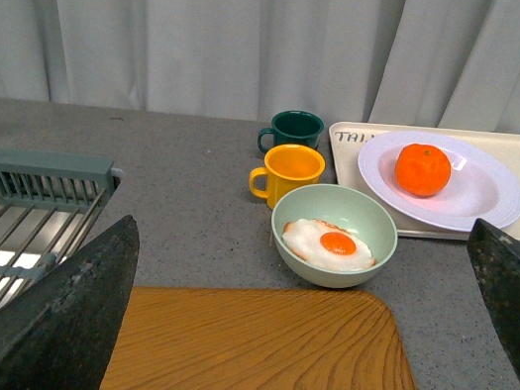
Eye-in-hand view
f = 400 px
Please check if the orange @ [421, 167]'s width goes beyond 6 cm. Yep.
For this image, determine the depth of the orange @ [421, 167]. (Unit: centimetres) It's about 52.8 cm away.
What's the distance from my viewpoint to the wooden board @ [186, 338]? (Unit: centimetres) The wooden board @ [186, 338] sits about 35.2 cm away.
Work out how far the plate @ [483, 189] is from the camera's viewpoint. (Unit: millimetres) It's roughly 577 mm from the lens.
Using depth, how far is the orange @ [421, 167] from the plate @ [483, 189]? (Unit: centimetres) Approximately 12.7 cm.
